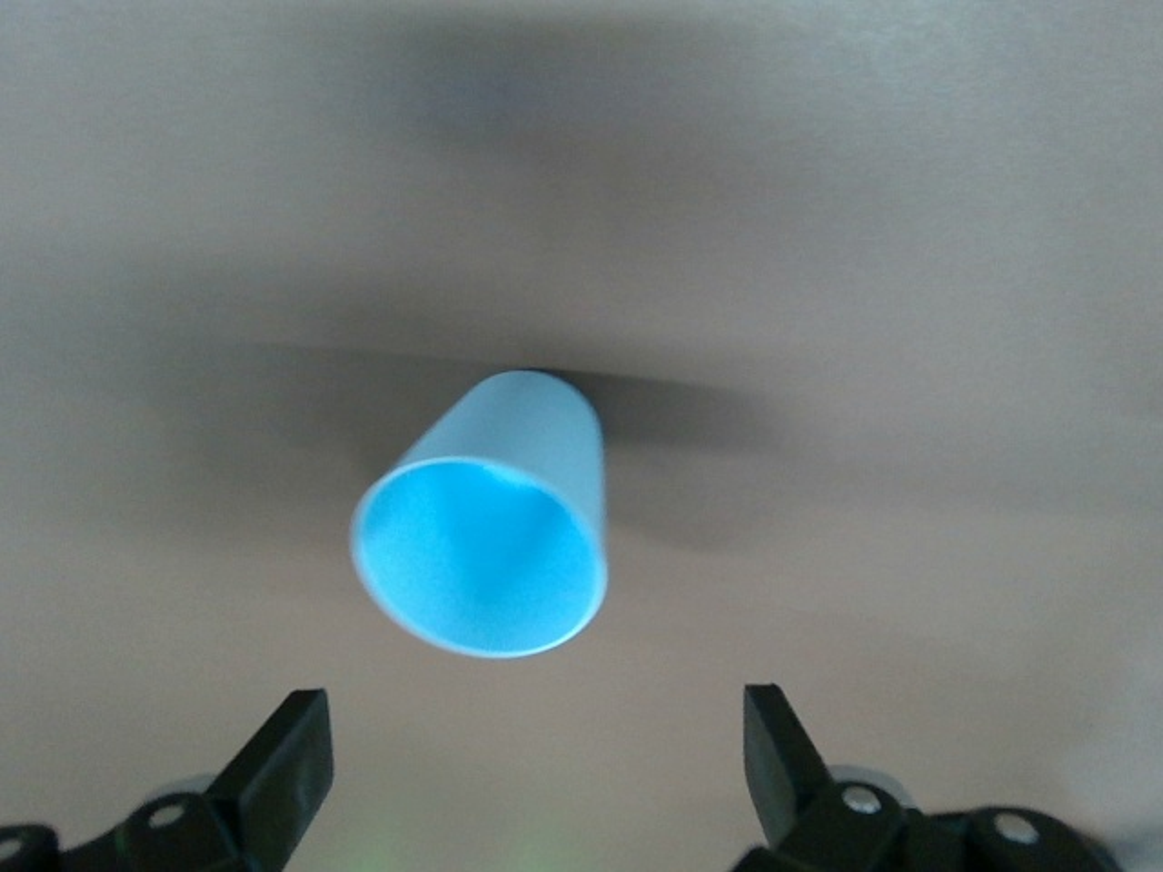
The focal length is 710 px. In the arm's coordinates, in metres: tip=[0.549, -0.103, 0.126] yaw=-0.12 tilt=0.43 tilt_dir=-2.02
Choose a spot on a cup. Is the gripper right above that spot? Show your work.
Cup: pixel (489, 529)
Where the gripper would land: (600, 439)
Offset right in the picture: about -0.040 m
Offset up in the picture: about -0.032 m
Picture right, in the arm's axes = (cos(yaw), sin(yaw)) = (cos(-0.12), sin(-0.12)) = (0.993, -0.120)
Picture up, in the arm's axes = (-sin(yaw), cos(yaw)) = (0.120, 0.993)
Move = offset right * picture right + offset up * picture up = -0.040 * (0.993, -0.120) + (-0.032) * (0.120, 0.993) = (-0.044, -0.027) m
Target = tip + move = (0.549, -0.103) + (-0.044, -0.027) = (0.505, -0.130) m
Distance to move = sqrt((-0.044)^2 + (-0.027)^2) = 0.052 m
Lined up (within 0.02 m)? 0.052 >= 0.02, so no
